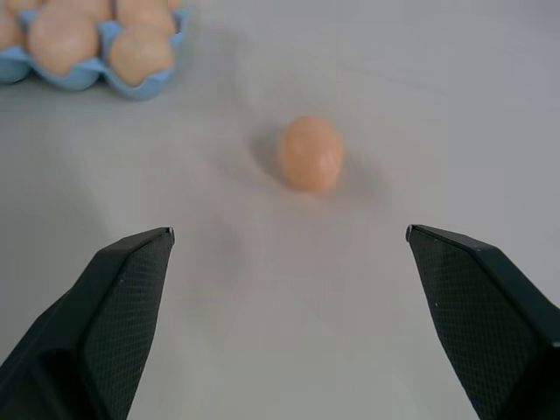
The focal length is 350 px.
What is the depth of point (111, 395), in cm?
6.4
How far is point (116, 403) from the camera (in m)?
0.07
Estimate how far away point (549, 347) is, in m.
0.06
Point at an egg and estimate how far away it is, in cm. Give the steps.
Position in the image: (310, 149)
Edge pixels: (311, 116), (311, 191)
Apparent size = 191 - 116 = 75 px
Real size: about 4.6 cm
Distance = focal length * real size / apparent size = 350 * 4.6 / 75 = 21.5 cm
